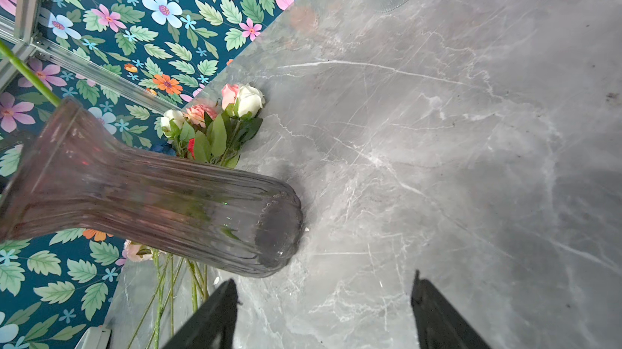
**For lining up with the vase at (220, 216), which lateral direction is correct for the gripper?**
left

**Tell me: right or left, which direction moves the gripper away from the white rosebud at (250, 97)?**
right

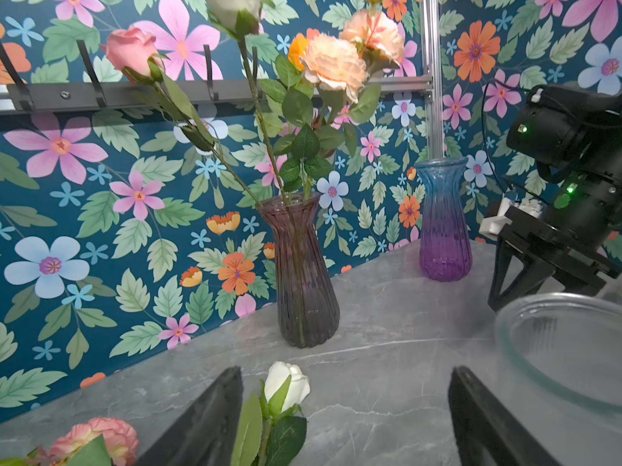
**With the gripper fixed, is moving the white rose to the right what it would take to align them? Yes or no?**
yes

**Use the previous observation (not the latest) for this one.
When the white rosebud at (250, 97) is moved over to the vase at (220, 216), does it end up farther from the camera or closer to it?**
closer

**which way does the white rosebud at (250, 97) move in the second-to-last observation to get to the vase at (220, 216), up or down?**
down

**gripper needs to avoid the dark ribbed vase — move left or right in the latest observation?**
right

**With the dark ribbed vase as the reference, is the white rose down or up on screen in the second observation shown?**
down

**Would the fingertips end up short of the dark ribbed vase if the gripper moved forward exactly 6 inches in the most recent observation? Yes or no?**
yes

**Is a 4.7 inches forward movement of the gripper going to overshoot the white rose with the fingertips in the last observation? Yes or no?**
no

